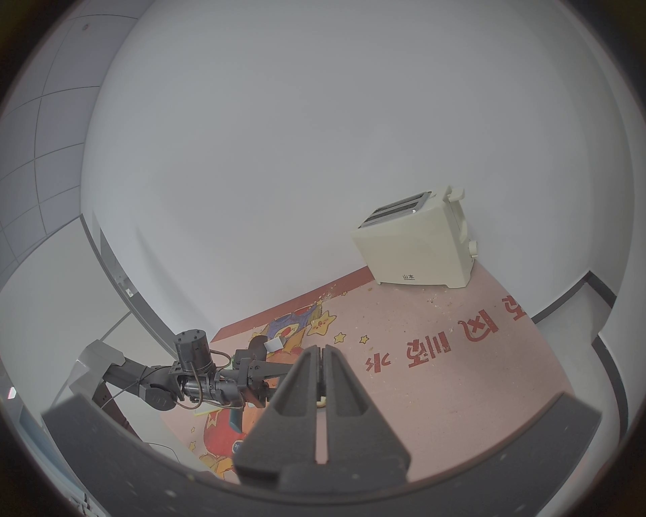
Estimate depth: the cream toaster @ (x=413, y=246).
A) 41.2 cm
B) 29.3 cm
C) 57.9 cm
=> B
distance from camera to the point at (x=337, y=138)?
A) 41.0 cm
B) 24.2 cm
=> A
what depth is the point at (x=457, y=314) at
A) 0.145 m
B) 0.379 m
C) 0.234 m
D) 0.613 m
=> C
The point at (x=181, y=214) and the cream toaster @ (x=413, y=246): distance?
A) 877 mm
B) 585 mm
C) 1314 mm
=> A
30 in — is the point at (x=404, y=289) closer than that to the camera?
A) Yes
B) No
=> A
